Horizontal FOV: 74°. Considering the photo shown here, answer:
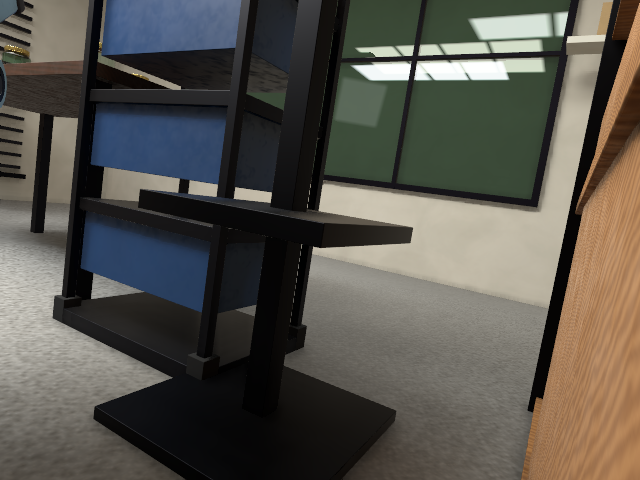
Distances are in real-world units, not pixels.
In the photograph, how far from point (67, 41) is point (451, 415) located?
222.03 inches

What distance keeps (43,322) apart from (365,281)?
2.036 meters

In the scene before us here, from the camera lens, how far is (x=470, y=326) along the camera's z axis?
86.23 inches

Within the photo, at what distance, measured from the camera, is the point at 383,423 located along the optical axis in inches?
39.92

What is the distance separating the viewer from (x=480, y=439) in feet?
3.503

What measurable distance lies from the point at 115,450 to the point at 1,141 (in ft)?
15.998

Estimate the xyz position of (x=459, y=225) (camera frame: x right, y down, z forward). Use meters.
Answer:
(1.095, -0.114, 3.337)

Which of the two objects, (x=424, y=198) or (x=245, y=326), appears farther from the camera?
(x=424, y=198)

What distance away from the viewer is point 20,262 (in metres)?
2.098

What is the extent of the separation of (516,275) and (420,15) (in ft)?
7.169

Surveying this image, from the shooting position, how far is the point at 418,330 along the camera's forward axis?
1969 millimetres

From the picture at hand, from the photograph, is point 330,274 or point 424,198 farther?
point 424,198

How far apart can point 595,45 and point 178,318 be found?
284.1 centimetres

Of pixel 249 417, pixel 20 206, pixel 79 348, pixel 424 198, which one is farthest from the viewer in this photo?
pixel 20 206

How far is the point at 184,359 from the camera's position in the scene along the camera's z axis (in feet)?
3.783

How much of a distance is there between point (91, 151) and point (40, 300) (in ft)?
1.999

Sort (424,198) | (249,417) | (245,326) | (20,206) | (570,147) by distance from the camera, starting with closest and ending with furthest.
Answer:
(249,417)
(245,326)
(570,147)
(424,198)
(20,206)

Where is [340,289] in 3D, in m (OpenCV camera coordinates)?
(0.126, 0.304, 2.614)

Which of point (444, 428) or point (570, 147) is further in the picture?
point (570, 147)

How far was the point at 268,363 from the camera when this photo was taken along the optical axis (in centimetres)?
94.5

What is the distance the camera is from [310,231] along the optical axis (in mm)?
664

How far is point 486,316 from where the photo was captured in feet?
8.142

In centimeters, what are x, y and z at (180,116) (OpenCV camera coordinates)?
(-39.0, -34.5, 118.9)
